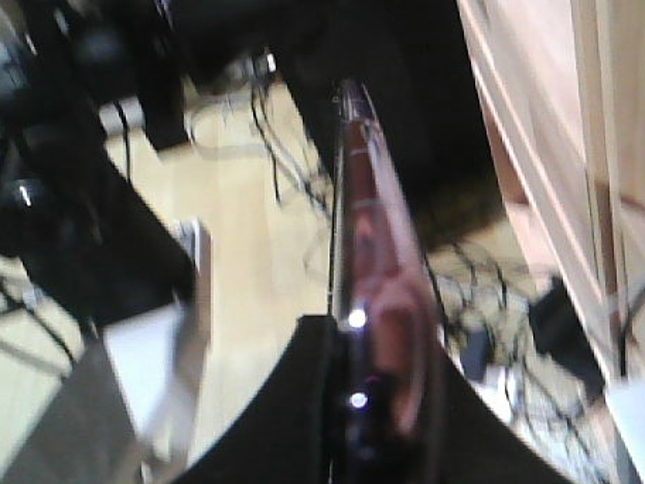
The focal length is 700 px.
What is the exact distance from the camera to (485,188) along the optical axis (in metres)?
1.525

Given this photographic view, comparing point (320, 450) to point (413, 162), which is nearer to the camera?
point (320, 450)

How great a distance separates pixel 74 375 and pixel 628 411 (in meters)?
0.368

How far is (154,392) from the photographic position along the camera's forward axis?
0.491m

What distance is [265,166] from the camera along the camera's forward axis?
1814mm

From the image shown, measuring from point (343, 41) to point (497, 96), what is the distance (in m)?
0.445

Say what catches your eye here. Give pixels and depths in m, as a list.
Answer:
- phone [364, 215]: 0.109 m

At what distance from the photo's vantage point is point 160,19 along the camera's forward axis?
1.320 ft

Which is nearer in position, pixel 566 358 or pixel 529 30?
pixel 529 30

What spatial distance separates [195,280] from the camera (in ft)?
1.776

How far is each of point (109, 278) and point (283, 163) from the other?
1.327 m

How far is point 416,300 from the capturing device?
9.5 cm

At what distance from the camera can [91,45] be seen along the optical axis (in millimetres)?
396

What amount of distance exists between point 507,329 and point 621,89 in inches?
38.13

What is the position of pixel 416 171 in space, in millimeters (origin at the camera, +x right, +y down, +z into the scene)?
(205, -151, 1503)

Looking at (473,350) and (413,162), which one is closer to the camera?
(473,350)

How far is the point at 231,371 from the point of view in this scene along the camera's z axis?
1455 millimetres

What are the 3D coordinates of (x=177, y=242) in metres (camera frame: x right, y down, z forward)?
(-0.111, 0.000, 0.548)
